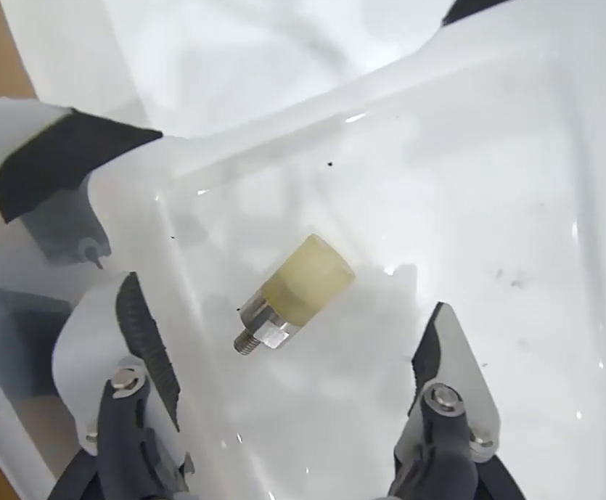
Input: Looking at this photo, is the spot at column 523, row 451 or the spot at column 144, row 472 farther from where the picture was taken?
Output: the spot at column 523, row 451
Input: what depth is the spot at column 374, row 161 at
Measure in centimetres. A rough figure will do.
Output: roughly 15 centimeters
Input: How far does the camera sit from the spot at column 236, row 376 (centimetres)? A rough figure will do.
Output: roughly 17 centimeters
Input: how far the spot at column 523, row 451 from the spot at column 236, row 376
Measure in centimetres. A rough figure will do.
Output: roughly 14 centimeters
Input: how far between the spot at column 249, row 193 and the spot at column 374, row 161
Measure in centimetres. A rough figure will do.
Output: roughly 5 centimeters
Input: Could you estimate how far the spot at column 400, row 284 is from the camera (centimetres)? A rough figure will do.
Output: roughly 15 centimeters
